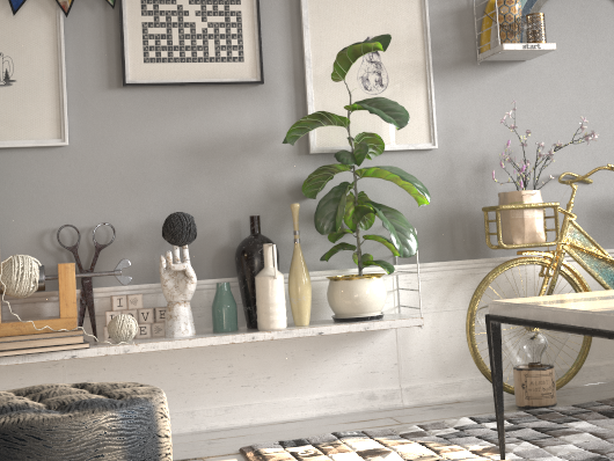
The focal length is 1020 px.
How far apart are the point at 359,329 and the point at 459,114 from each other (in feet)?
3.67

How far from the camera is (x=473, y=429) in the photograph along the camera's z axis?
3.69m

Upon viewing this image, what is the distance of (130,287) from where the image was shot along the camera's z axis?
413cm

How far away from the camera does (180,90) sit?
13.9 ft

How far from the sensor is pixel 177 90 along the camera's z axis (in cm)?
422

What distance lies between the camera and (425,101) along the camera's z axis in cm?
446

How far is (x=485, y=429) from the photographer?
3680mm

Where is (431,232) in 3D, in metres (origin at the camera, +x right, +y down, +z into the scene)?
(0.55, 0.01, 4.48)

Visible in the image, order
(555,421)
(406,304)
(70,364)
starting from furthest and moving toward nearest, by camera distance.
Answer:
(406,304), (70,364), (555,421)

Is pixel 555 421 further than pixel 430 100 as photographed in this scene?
No

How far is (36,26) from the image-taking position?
13.4 ft

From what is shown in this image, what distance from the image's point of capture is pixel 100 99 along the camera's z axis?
13.6 feet

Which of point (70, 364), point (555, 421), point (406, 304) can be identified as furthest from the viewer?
point (406, 304)

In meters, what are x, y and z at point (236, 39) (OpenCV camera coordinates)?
(-0.29, -0.80, 4.26)

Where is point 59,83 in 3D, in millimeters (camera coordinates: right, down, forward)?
(-975, -581, 4087)

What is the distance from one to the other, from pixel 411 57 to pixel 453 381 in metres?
1.43

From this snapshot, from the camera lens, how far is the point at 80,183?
4.12 metres

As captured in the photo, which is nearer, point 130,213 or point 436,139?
point 130,213

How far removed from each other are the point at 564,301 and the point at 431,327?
1.58 m

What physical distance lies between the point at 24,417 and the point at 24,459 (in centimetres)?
10

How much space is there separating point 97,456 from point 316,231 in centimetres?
189

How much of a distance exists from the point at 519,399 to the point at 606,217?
1.08m

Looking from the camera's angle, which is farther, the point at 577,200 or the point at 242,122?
the point at 577,200
